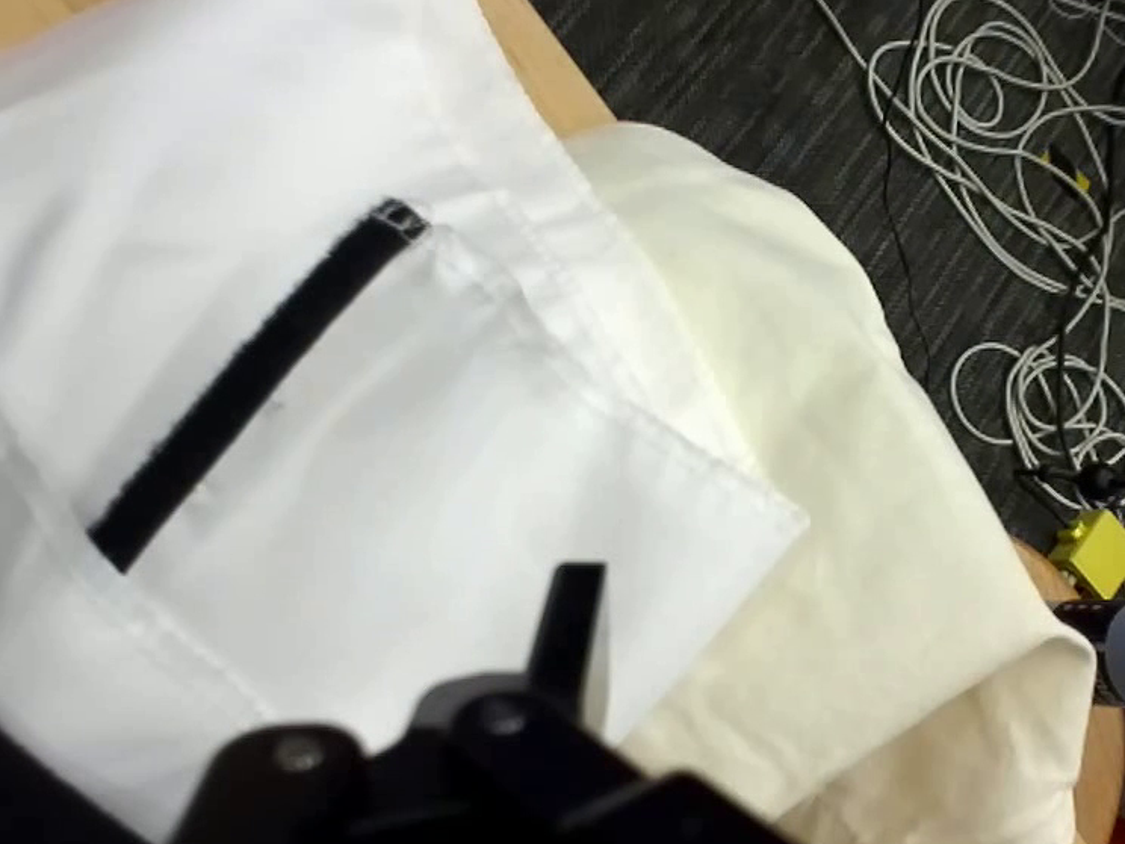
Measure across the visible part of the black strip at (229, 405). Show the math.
True size ≈ 9.3 cm
Edge pixels: (101, 552), (406, 205)
Apparent size = √((406 - 101)² + (552 - 205)²) = 462 px
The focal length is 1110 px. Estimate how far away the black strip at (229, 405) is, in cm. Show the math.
Depth = focal length × true size / apparent size = 1110 × 9.3 / 462 = 22.3 cm
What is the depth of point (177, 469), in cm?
21.8
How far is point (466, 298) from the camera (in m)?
0.239
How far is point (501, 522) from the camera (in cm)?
25.5
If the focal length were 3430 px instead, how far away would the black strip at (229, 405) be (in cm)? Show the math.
Depth = focal length × true size / apparent size = 3430 × 9.3 / 462 = 69.0 cm
